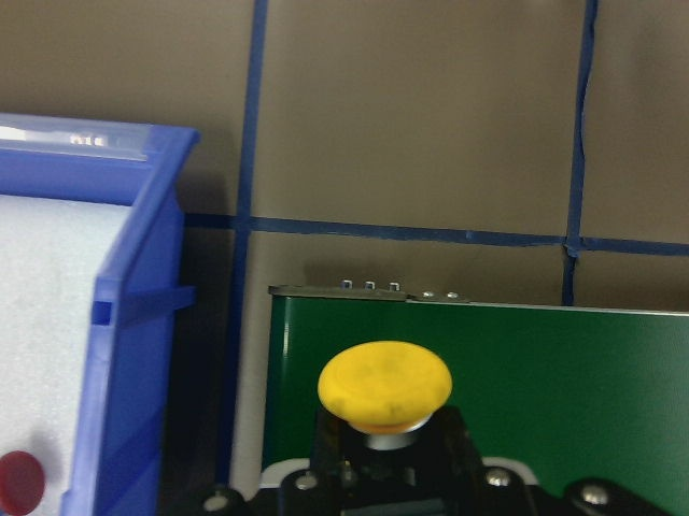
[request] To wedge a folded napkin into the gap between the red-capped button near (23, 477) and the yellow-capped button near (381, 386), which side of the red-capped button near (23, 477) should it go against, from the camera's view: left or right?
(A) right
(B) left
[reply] (A) right
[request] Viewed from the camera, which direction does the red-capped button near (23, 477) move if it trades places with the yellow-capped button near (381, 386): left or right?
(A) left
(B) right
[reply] (B) right
